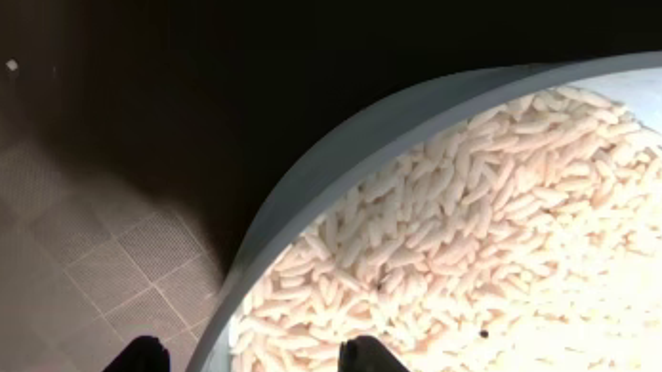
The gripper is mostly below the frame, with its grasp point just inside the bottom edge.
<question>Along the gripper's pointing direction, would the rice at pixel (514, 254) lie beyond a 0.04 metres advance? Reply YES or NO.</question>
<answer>NO</answer>
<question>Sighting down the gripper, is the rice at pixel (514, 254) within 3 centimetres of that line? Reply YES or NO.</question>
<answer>NO</answer>
